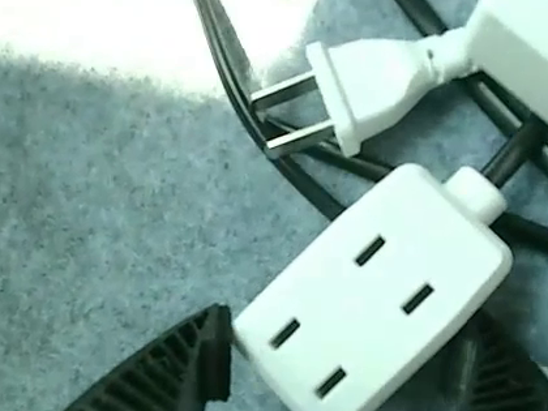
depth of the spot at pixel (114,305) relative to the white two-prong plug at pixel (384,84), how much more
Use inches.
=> 0.9 in.
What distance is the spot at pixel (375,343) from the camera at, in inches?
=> 4.2 in.
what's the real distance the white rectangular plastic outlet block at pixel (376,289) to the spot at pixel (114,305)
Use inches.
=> 2.7 in.
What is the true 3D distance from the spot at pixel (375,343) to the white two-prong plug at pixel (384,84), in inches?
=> 2.1 in.
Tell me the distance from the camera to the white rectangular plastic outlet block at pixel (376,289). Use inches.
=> 4.2 in.
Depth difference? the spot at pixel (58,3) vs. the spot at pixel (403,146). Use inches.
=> 1.2 in.
